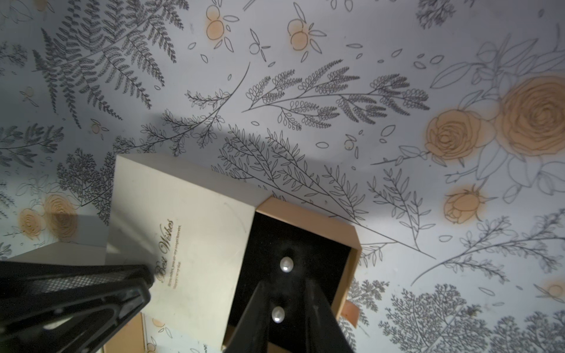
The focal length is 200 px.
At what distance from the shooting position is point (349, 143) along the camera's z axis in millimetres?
126

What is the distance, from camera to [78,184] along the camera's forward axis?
0.176 metres

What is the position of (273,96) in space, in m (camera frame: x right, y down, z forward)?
(-0.007, -0.050, 0.132)

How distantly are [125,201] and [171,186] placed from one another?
1.41 inches

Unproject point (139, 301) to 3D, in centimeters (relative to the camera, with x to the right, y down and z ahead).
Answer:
(-8.1, 6.4, 11.0)

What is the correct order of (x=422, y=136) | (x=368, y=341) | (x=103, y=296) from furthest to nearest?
1. (x=368, y=341)
2. (x=422, y=136)
3. (x=103, y=296)

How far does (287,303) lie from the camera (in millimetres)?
123

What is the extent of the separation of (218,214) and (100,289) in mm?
64

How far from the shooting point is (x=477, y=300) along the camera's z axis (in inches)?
4.81

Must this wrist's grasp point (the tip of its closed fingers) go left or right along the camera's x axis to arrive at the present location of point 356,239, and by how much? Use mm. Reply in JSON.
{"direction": "right", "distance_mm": 39}

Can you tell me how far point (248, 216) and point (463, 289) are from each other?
139mm

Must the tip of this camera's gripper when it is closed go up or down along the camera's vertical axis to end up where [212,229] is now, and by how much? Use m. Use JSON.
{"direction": "up", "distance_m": 0.023}

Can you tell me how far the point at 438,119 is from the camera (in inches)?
4.50

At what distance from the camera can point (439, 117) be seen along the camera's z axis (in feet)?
0.375

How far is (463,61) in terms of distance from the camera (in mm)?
109

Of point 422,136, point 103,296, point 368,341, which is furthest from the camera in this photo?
point 368,341

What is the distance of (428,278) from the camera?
0.414ft

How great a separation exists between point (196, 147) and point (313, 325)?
0.129 m

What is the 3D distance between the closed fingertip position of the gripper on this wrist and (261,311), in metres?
0.022

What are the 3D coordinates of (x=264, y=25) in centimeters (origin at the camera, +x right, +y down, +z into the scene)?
(-1.4, -9.2, 12.7)

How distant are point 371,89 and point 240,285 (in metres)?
0.139

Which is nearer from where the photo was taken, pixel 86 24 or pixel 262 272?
pixel 262 272

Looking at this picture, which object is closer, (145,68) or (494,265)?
(494,265)

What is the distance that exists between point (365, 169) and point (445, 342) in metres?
0.118

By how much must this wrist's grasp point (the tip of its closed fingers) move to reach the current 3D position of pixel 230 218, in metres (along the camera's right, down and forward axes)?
(-0.031, -0.030, 0.015)

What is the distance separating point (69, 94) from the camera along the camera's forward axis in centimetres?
16.6

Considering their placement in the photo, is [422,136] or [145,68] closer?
[422,136]
